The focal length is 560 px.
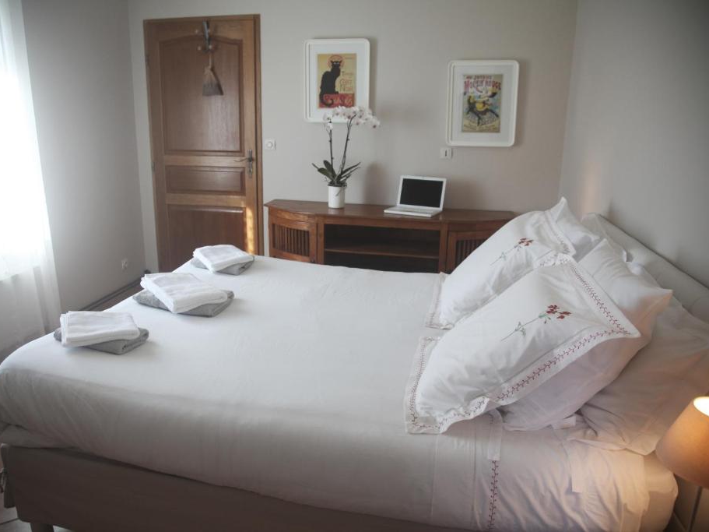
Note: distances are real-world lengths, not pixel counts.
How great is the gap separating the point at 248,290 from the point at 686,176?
1.74 metres

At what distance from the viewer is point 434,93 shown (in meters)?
3.98

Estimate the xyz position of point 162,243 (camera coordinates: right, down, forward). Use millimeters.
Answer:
(-1595, -187, 4622)

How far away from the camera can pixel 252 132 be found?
14.1ft

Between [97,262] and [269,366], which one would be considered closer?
[269,366]

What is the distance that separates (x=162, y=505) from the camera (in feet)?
5.34

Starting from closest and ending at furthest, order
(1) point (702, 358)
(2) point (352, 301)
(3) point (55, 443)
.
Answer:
1. (1) point (702, 358)
2. (3) point (55, 443)
3. (2) point (352, 301)

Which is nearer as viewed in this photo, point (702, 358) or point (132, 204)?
point (702, 358)

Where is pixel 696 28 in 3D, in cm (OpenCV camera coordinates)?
(112, -78, 187)

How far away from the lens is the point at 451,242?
3753mm

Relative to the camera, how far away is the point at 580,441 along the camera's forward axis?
145 centimetres

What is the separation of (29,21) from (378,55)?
7.20 ft

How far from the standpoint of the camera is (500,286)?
2.09 meters

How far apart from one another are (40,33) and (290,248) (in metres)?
2.05

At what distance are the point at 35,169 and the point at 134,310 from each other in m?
1.48

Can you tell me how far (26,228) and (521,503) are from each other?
2.92m

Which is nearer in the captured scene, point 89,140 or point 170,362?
point 170,362

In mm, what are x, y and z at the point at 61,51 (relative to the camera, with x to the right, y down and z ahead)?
(-1851, -1354, 3507)

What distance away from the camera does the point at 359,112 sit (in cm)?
390

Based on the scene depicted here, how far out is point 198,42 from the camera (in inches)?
165

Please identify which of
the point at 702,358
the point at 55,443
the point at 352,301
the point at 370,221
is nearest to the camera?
the point at 702,358

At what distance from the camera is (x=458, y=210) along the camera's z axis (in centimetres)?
407

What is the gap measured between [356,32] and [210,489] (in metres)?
3.33
